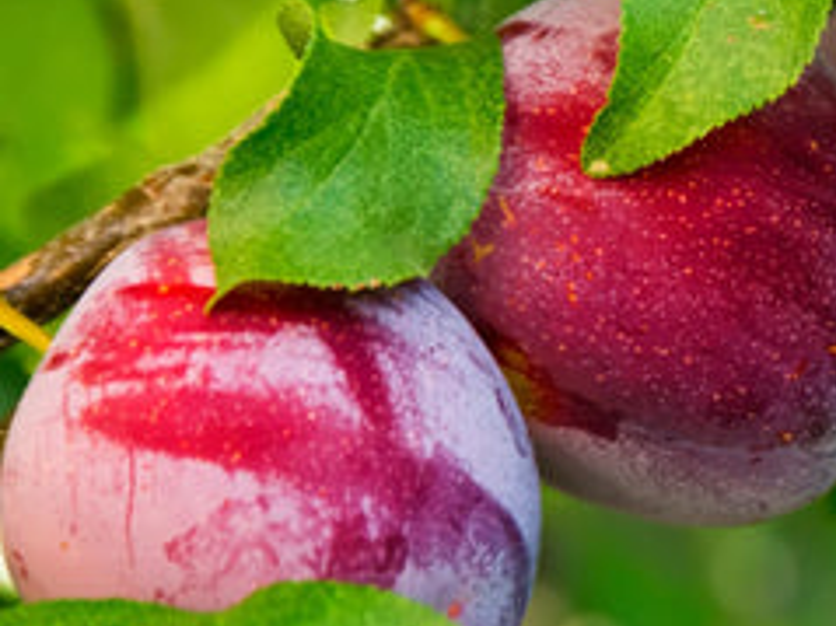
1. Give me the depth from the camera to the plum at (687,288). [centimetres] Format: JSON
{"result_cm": 34.8}
